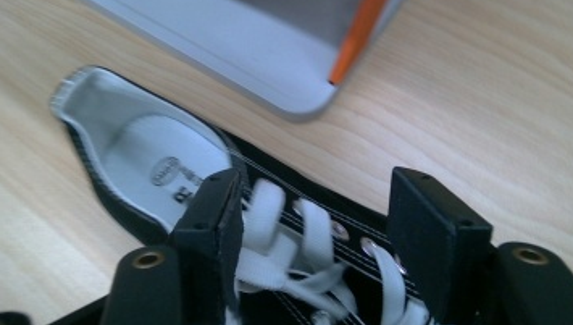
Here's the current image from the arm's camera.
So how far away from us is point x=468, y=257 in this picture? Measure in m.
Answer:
Approx. 0.071 meters.
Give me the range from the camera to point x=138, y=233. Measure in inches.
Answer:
Approx. 7.8 inches.
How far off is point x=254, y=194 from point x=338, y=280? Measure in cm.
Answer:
Approx. 6.2 centimeters.
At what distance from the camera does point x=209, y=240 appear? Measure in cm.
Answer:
Approx. 7.0 centimeters.
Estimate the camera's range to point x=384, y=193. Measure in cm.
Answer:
Approx. 20.5 centimeters.
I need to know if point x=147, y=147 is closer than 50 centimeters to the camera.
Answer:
Yes.
